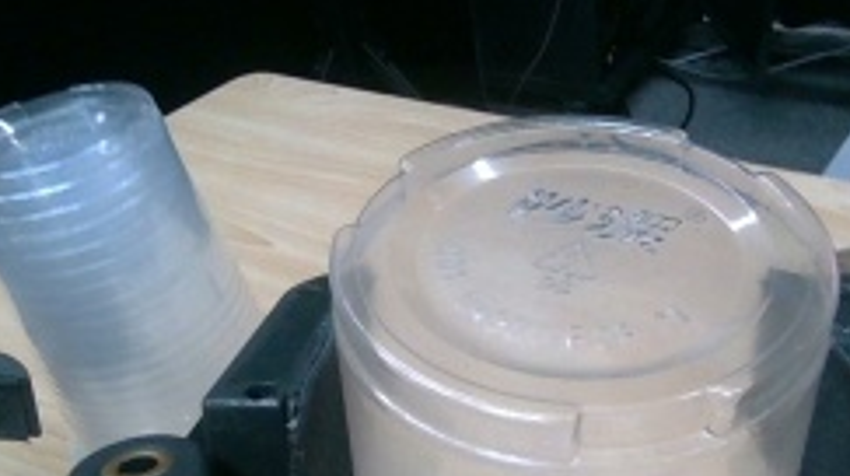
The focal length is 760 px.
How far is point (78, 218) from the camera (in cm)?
17.1
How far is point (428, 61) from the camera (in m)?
1.66
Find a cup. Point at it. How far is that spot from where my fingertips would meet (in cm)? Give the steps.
Where the fingertips would meet: at (548, 337), depth ≈ 11.2 cm
Cup: at (64, 180), depth ≈ 16.9 cm
Ahead = object depth - fingertip depth = 16.9 - 11.2 = 5.7 cm
Right of the fingertips ≈ -10.3 cm
Down from the fingertips ≈ -3.2 cm
Total distance = √(ahead² + right² + down²) = √(5.7² + (-10.3)² + (-3.2)²) = 12.2 cm
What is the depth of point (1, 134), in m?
0.17
